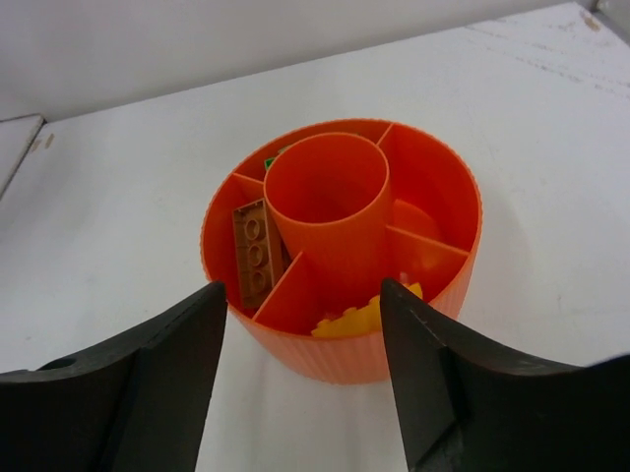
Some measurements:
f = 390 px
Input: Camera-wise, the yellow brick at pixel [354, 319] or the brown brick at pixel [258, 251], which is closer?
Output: The yellow brick
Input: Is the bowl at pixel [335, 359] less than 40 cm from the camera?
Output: Yes
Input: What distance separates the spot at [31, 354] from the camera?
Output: About 30.4 cm
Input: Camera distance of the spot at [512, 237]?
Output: About 28.2 cm
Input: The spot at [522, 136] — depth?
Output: About 34.0 cm
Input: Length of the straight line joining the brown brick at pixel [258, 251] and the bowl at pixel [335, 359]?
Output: About 8.8 cm
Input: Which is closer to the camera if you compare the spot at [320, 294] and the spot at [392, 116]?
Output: The spot at [320, 294]
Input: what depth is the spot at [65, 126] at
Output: About 51.7 cm
